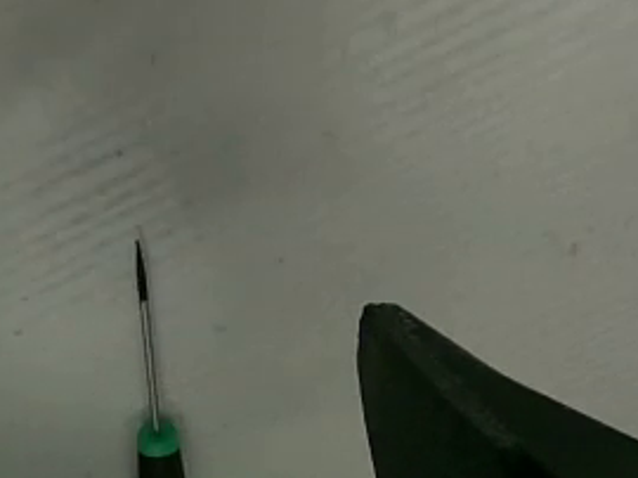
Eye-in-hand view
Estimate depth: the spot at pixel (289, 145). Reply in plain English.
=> Somewhere near 0.183 m.
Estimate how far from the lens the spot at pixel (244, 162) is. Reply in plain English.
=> I'd estimate 0.184 m.
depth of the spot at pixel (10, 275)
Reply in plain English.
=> Approximately 0.189 m.
